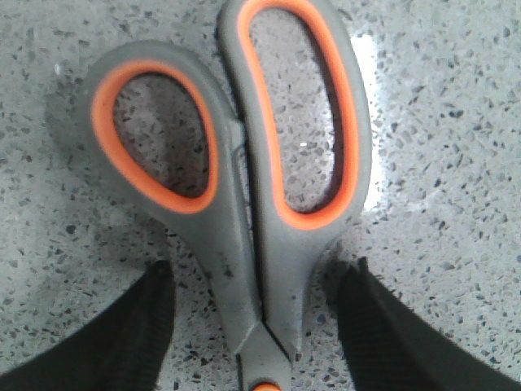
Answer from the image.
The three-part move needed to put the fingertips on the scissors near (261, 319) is 0.001 m to the right, 0.008 m down and 0.002 m back.
